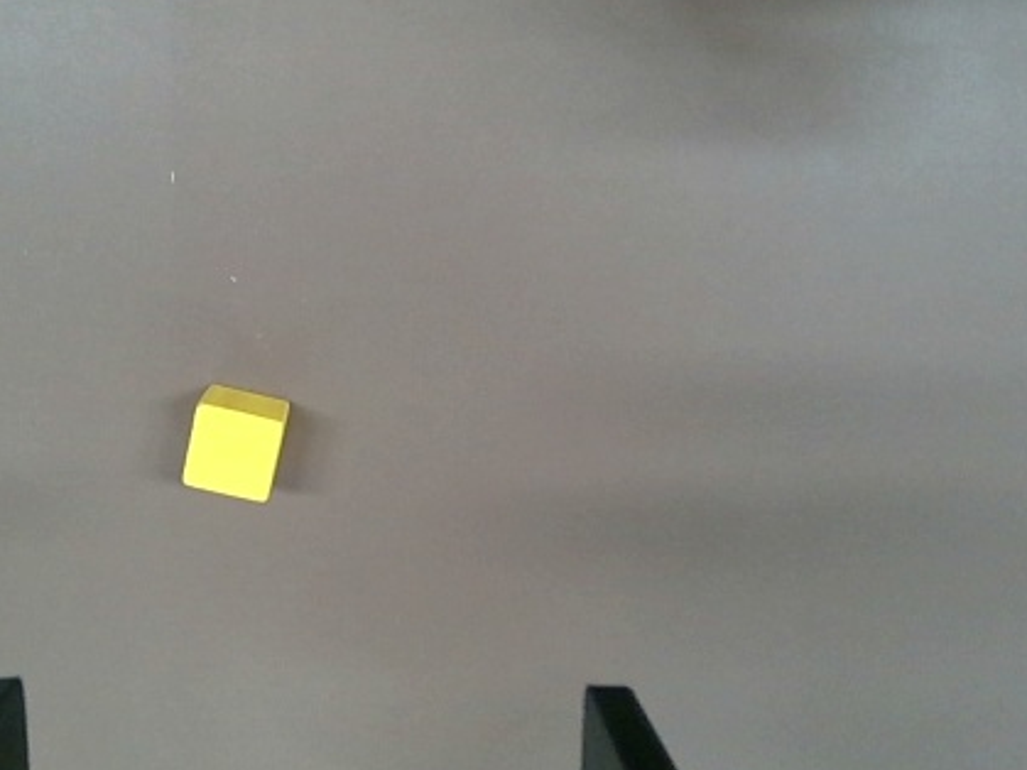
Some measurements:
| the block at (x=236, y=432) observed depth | 532 millimeters. |
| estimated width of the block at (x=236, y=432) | 48 millimeters. |
